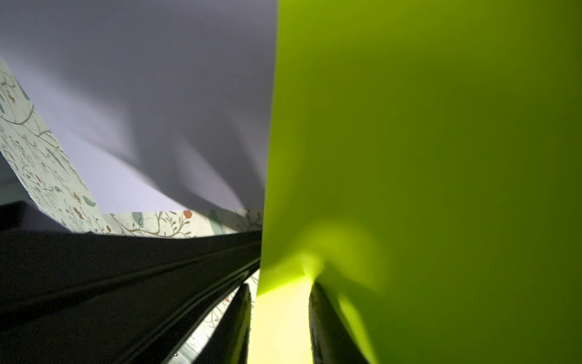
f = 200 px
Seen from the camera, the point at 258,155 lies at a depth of 75 millimetres.
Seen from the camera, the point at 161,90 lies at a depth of 84 millimetres.
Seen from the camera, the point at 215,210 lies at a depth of 107 millimetres.
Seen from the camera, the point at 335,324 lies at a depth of 68 millimetres.
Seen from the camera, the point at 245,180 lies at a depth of 85 millimetres.
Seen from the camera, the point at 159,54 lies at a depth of 77 millimetres.
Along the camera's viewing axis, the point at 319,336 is 71 millimetres out.
